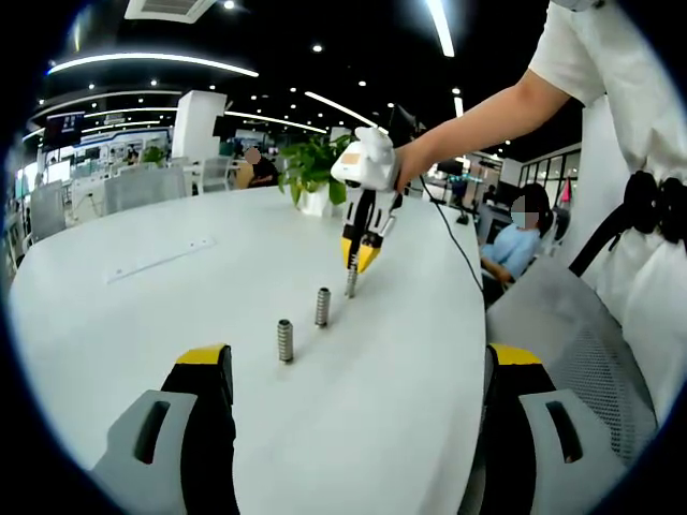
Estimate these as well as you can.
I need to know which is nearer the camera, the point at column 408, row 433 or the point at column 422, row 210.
point at column 408, row 433
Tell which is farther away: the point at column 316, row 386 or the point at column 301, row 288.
point at column 301, row 288
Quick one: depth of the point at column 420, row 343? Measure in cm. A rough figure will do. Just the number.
28
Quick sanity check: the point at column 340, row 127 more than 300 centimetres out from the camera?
Yes
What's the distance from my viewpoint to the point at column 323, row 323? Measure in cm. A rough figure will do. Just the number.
29
